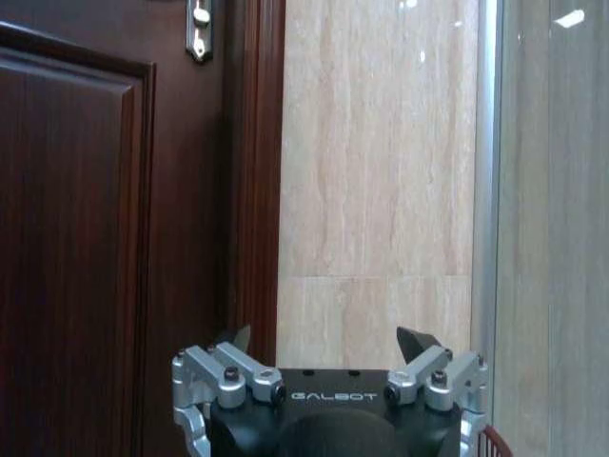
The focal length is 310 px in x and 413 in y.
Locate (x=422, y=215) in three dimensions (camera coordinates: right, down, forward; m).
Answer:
(0.244, -0.025, 0.662)

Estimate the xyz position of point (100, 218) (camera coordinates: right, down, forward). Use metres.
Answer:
(-0.340, -0.016, 0.504)

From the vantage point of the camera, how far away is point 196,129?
1.839 feet

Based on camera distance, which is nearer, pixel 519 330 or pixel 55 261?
pixel 55 261

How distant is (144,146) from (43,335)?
26.8cm

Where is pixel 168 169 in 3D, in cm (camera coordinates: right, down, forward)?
(-24.5, -8.1, 54.3)

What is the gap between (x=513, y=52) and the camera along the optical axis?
701mm

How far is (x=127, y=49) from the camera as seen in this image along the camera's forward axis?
1.698 feet

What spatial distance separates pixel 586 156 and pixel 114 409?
105.3 centimetres

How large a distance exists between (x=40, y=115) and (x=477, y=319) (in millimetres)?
881

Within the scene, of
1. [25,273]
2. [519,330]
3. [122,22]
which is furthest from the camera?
[519,330]

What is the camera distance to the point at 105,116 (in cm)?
50.5

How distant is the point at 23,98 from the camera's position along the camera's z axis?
463 mm

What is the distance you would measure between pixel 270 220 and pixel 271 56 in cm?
19.8

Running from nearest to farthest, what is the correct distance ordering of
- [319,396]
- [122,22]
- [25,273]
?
[319,396] → [25,273] → [122,22]

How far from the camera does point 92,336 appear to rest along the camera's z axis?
1.642 ft

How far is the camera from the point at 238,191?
501 millimetres

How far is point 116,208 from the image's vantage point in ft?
1.682

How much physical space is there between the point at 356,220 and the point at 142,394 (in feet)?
1.451

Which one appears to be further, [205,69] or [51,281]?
[205,69]

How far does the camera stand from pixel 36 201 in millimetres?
470

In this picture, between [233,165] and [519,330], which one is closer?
[233,165]

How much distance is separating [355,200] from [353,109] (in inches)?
5.12
